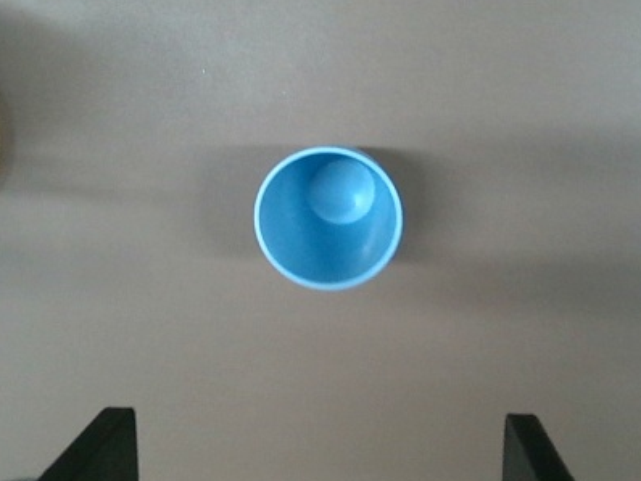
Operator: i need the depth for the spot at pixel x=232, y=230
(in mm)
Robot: Its depth is about 449 millimeters.
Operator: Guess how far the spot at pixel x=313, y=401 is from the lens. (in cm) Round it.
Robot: 47 centimeters from the camera.
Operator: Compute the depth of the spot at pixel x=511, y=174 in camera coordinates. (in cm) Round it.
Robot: 42 centimeters from the camera.
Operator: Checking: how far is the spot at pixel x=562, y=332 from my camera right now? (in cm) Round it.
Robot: Somewhere near 44 centimeters.
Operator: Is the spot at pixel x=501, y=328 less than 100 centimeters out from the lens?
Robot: Yes
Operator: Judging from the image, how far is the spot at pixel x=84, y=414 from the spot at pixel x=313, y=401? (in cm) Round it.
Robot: Close to 18 centimeters.
